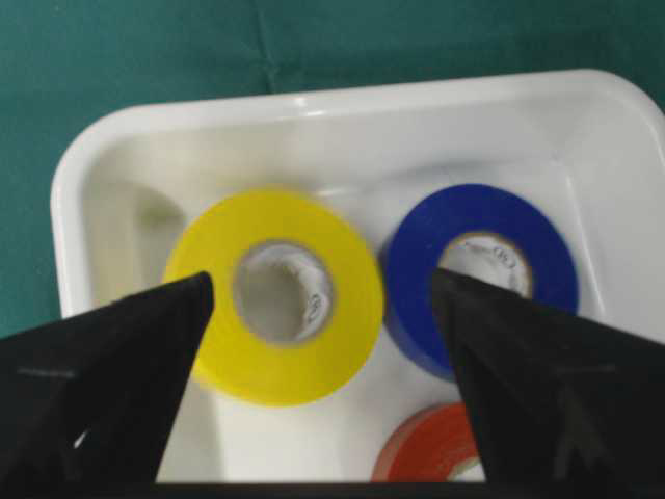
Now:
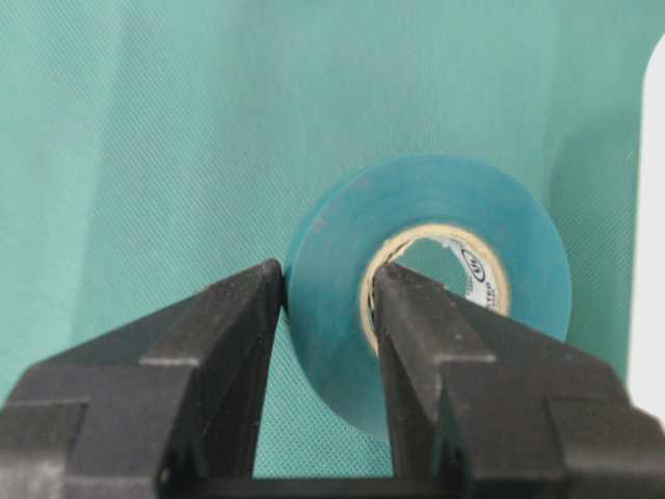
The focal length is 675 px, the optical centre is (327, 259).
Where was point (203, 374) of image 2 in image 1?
on the gripper
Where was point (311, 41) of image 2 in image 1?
out of view
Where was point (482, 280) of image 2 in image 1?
moved
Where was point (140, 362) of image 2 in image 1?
on the gripper
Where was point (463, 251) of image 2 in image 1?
moved
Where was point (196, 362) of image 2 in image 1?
on the gripper
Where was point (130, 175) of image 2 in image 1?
out of view
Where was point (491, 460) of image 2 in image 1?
on the gripper
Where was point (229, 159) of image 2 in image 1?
out of view
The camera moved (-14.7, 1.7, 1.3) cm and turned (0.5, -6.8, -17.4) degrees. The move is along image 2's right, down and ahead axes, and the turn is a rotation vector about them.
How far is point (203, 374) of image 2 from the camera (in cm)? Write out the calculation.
In image 1: it moves with the camera, so can't triangulate
Depth: about 9.4 cm
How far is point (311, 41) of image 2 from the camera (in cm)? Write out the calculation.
In image 1: out of view, so can't triangulate
Depth: about 23.0 cm
